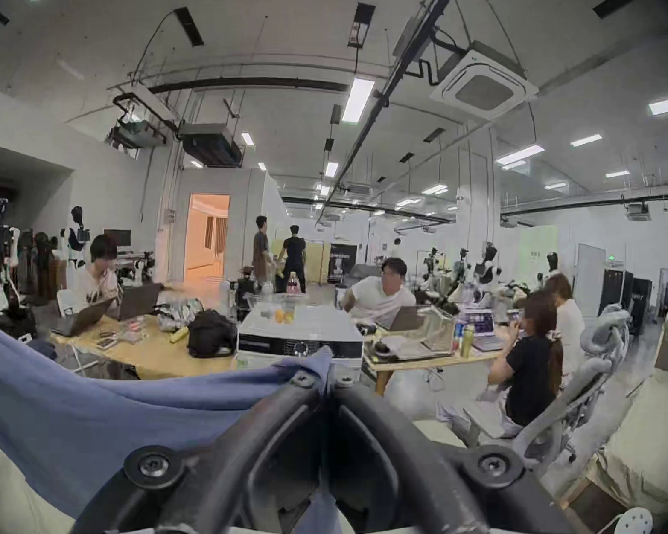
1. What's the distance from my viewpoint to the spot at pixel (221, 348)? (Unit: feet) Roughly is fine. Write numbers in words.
three feet
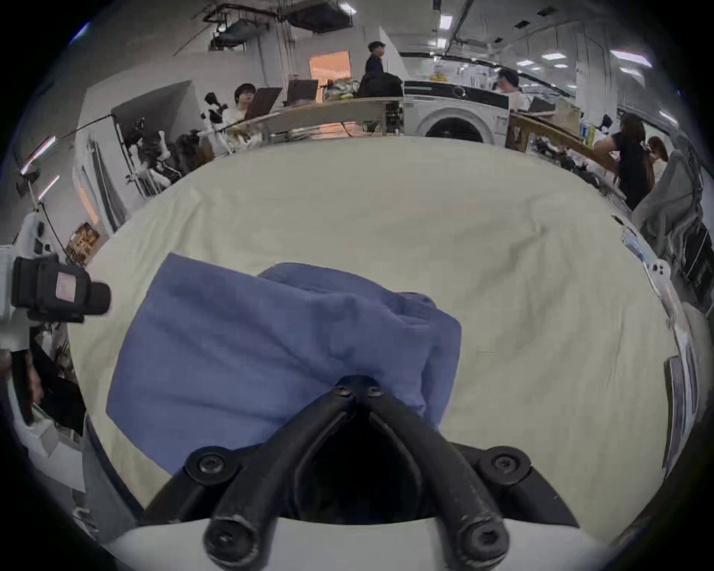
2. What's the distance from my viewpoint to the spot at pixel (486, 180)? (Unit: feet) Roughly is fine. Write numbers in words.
one foot
